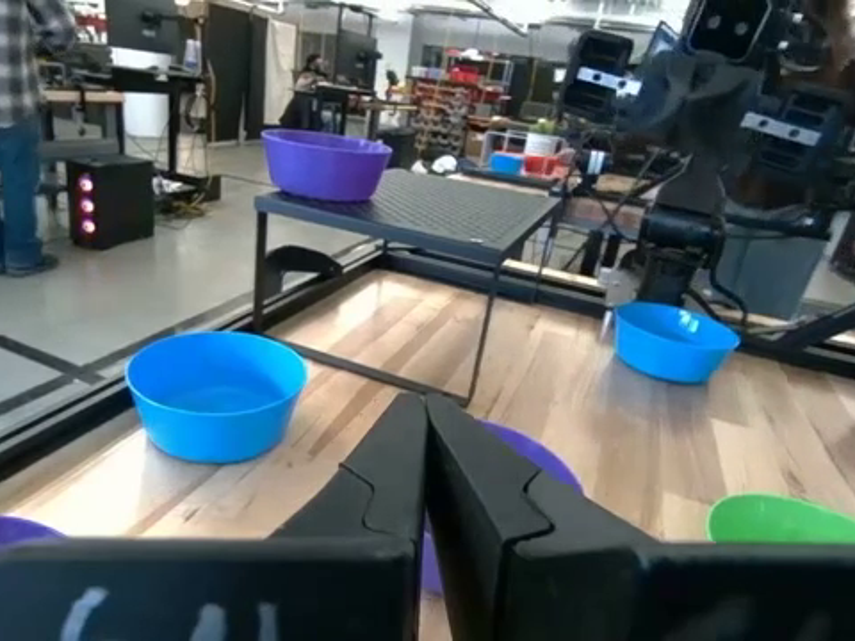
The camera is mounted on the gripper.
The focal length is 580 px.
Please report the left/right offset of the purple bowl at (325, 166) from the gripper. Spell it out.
Left by five centimetres
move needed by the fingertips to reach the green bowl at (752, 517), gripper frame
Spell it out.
Right by twenty centimetres / down by fifteen centimetres / forward by seventeen centimetres
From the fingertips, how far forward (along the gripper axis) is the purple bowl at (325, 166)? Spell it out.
Thirty-nine centimetres
